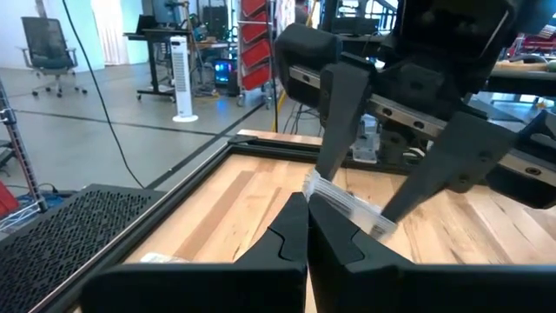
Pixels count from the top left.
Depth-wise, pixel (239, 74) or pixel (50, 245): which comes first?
Pixel (50, 245) is nearer the lens.
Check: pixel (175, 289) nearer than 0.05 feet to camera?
Nope
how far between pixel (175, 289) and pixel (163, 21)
The distance is about 14.3 feet.
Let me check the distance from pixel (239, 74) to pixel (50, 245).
Somewhere around 10.7 feet.
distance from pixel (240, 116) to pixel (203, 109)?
Close to 2.0 feet.
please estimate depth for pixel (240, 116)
Pixel (240, 116) sits about 11.8 feet away.
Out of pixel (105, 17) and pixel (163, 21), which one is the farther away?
Pixel (105, 17) sits farther back.
